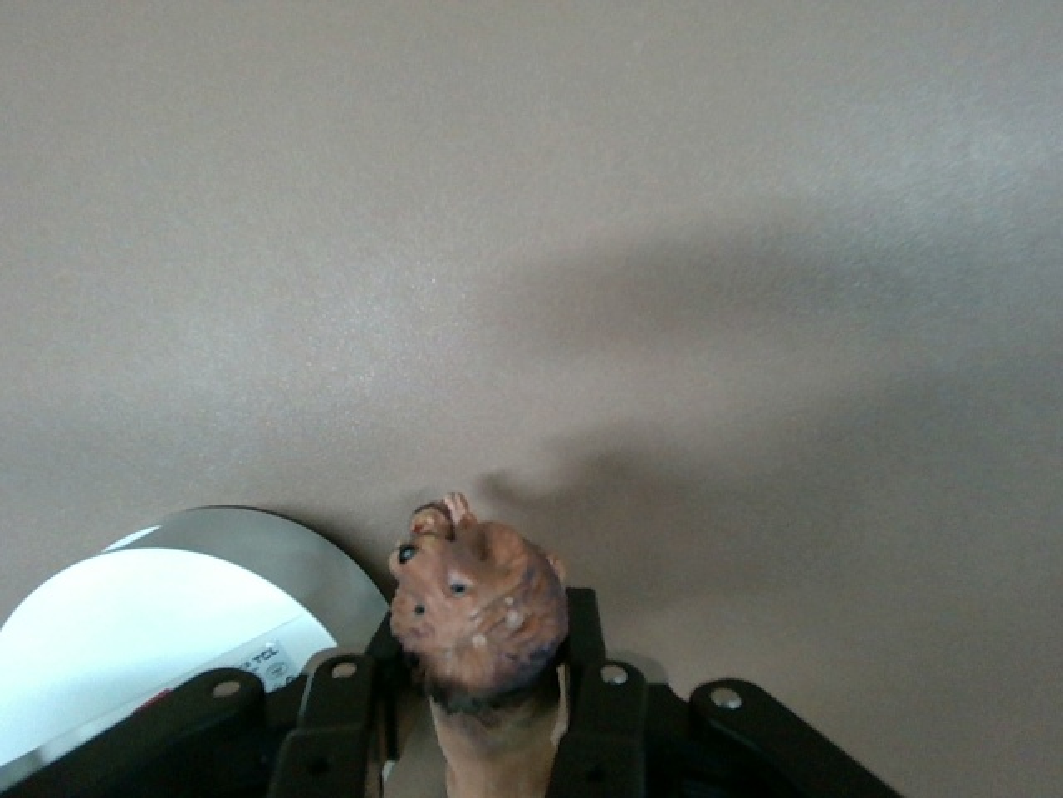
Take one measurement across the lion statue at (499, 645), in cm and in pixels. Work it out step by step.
Physical span ≈ 3.0 cm
Opposite edges: (401, 645), (560, 645)
Apparent span = 560 - 401 = 159 px
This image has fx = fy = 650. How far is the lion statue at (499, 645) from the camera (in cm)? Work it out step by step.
Distance from the camera = focal length · physical span / apparent span = 650 · 3.0 / 159 = 12.3 cm
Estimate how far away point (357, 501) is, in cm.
20.0
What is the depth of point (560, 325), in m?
0.190
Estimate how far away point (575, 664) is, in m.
0.125
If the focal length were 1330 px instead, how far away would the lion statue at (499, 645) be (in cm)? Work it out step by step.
Distance from the camera = focal length · physical span / apparent span = 1330 · 3.0 / 159 = 25.1 cm
